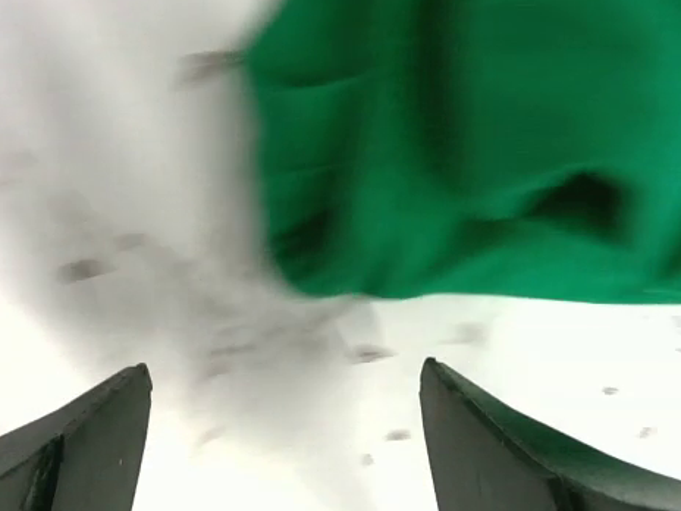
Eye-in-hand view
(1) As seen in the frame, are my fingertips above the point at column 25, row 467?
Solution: Yes.
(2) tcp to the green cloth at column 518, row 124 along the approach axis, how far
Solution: 3.6 centimetres or so.
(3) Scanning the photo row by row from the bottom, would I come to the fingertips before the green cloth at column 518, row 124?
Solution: Yes.
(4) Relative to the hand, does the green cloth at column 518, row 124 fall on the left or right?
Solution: Right, I think.
